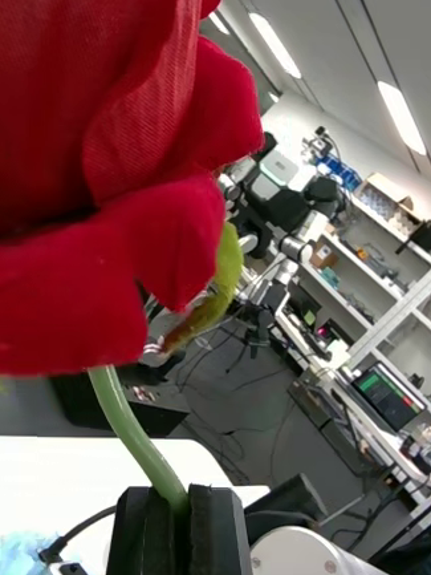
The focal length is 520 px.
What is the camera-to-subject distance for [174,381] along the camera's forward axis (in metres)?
3.097

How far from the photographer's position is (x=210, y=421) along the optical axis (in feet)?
10.437

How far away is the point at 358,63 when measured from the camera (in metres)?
5.112

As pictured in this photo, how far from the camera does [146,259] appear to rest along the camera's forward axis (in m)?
0.089

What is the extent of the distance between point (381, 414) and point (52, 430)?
1852mm

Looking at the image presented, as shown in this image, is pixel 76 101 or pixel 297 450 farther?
pixel 297 450

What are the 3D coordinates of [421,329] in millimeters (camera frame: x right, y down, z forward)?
(2194, 442, 5766)

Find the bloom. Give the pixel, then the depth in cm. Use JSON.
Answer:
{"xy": [39, 94], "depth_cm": 8.5}

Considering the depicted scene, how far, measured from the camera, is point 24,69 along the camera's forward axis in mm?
83

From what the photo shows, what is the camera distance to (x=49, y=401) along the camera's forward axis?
7.118 feet

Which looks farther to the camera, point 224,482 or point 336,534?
point 336,534

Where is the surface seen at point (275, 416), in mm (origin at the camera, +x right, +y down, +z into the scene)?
(465, 1009, 4253)

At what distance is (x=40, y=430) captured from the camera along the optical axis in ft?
6.503

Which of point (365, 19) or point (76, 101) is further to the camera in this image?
point (365, 19)

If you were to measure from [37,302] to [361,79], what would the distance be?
236.03 inches

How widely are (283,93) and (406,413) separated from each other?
5235mm

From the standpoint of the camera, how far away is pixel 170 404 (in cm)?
255.3
